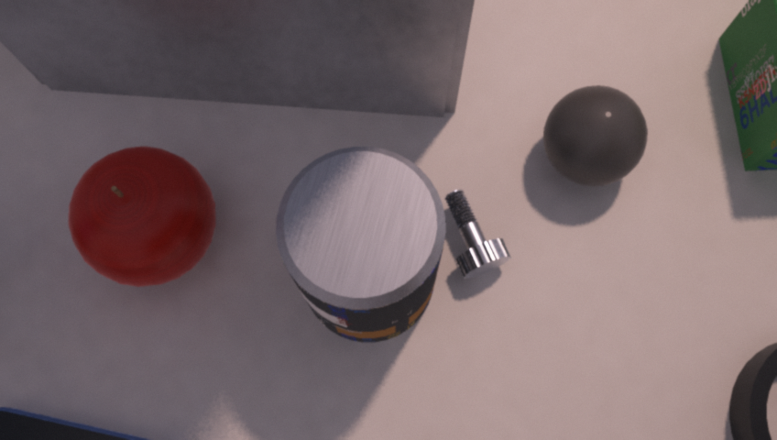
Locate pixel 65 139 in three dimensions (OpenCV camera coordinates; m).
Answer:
(-0.197, -0.049, 0.447)

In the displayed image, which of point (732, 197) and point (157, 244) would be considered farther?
point (732, 197)

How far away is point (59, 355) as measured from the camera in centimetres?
40.8

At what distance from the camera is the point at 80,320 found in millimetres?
414

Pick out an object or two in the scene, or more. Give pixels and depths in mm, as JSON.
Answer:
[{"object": "bolt", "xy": [475, 239], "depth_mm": 405}]

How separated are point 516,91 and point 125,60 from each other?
23.1cm

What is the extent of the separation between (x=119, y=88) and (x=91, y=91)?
0.070ft

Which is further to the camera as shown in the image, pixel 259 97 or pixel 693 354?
pixel 259 97

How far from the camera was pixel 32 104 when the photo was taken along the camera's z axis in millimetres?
454

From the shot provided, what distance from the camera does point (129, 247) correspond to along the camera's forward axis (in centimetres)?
36.2

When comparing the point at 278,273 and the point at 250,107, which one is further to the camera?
the point at 250,107

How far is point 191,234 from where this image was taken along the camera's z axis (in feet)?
1.23

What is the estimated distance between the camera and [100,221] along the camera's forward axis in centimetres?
36.1

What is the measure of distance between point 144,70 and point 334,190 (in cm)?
17.2

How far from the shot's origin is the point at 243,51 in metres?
0.39

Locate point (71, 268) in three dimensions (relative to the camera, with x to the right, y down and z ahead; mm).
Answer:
(-183, 28, 423)

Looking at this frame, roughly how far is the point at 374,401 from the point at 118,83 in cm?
24.2

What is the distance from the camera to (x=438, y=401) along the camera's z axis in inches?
15.70
